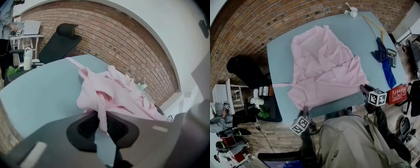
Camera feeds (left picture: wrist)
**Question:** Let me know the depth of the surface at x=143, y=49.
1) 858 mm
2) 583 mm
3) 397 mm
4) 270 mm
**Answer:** 2) 583 mm

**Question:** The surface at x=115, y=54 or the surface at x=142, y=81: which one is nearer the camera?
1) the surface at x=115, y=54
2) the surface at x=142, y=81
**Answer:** 1) the surface at x=115, y=54

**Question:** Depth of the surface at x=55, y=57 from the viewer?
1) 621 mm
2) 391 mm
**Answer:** 2) 391 mm

